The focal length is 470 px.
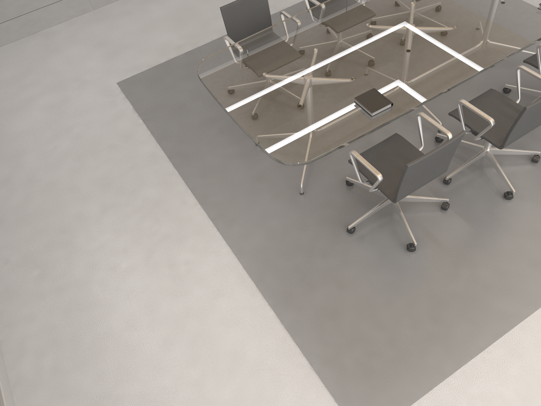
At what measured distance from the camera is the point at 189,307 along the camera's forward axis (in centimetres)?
301

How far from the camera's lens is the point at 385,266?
119 inches

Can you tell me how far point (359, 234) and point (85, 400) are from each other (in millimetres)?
1977

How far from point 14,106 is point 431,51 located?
3.83 meters

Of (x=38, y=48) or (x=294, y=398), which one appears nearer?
(x=294, y=398)

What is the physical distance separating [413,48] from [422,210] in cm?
112

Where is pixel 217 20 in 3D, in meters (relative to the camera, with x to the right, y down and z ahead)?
(-0.58, -1.98, 5.09)

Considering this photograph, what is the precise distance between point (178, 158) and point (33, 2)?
292 cm

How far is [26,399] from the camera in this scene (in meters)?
2.76

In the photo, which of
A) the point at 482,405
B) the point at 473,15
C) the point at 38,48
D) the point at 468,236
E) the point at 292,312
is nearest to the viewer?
the point at 482,405

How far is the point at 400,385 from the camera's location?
8.42ft

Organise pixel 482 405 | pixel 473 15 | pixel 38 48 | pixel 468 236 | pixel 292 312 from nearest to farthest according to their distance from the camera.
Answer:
1. pixel 482 405
2. pixel 292 312
3. pixel 468 236
4. pixel 473 15
5. pixel 38 48

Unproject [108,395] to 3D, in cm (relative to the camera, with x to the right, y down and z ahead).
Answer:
(-94, 111, 272)

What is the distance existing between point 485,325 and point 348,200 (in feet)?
3.95

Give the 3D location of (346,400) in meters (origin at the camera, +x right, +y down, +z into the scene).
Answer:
(0.41, 1.07, 2.55)

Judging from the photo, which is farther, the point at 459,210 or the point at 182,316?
the point at 459,210

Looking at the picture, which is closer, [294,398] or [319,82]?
[294,398]

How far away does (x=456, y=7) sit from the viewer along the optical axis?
11.4 ft

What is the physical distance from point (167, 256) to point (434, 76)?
2.15m

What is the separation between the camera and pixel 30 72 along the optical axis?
16.0 feet

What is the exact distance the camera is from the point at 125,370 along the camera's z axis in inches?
110

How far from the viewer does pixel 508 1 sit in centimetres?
344

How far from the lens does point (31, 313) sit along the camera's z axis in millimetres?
3111
